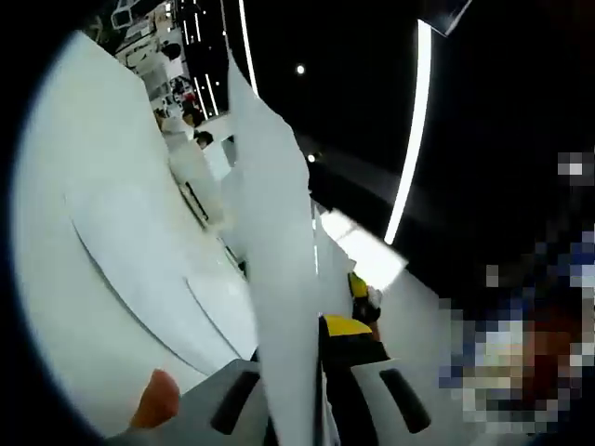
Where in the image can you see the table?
(84, 279)

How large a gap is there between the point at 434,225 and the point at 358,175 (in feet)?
4.84

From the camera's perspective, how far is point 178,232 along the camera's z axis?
12.38 inches

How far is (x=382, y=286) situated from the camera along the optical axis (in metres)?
2.75

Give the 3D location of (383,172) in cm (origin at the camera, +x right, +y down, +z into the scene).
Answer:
(105.0, -78.0, 271.6)

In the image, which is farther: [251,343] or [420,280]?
[420,280]

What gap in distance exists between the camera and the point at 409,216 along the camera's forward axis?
276.3 centimetres

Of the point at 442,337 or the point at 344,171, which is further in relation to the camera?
the point at 344,171

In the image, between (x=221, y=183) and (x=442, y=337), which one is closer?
(x=221, y=183)

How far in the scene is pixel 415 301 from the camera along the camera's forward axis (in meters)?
2.52

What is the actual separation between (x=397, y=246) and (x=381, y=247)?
0.31m

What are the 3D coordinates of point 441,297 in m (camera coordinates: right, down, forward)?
(2.085, 1.191, 2.522)

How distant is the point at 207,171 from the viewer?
66.3 centimetres

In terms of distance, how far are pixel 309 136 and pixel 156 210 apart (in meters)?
3.61

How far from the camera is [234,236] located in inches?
59.27

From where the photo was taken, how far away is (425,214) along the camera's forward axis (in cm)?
251.5

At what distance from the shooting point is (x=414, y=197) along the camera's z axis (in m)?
2.53

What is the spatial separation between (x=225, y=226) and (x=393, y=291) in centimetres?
264.0
